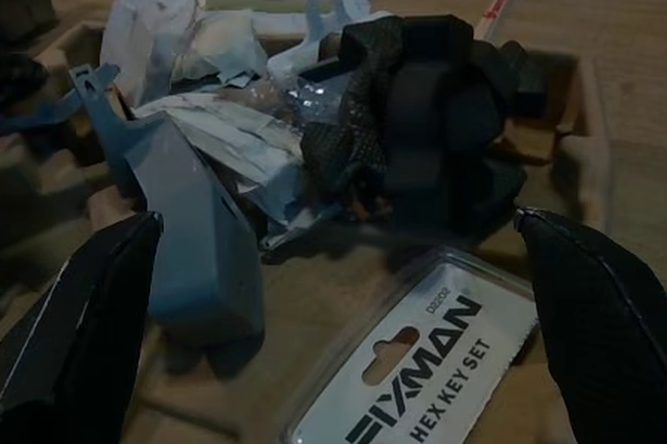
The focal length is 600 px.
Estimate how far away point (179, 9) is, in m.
0.354
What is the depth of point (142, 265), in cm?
9.3
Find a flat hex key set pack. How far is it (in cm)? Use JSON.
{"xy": [419, 380], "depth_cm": 19.0}
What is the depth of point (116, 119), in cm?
22.9
